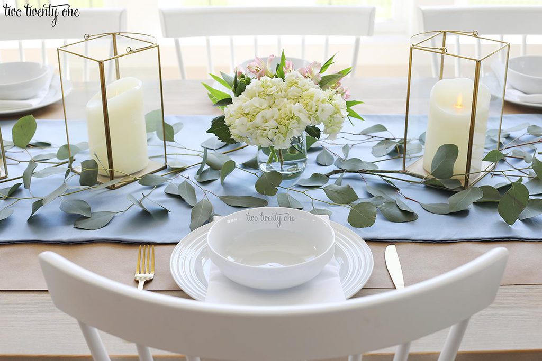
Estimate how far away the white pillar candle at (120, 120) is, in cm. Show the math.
Edges: (114, 80), (121, 176)
Actual size ≈ 18.0 cm
Size in the image = √((121 - 114)² + (176 - 80)²) = 96 px
Focal length ≈ 550 px
Depth = focal length × actual size / size in the image = 550 × 18.0 / 96 = 103.1 cm
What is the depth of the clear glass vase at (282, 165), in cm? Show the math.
Edges: (256, 156), (307, 156)
Actual size ≈ 9.8 cm
Size in the image = 307 - 256 = 51 px
Depth = focal length × actual size / size in the image = 550 × 9.8 / 51 = 105.7 cm
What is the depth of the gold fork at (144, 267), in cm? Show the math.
Edges: (144, 244), (143, 289)
Actual size ≈ 6.5 cm
Size in the image = √((144 - 143)² + (289 - 244)²) = 45 px
Depth = focal length × actual size / size in the image = 550 × 6.5 / 45 = 79.4 cm
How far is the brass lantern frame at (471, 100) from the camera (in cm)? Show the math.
Edges: (478, 33), (462, 185)
Actual size ≈ 28.5 cm
Size in the image = √((478 - 462)² + (185 - 33)²) = 153 px
Depth = focal length × actual size / size in the image = 550 × 28.5 / 153 = 102.5 cm
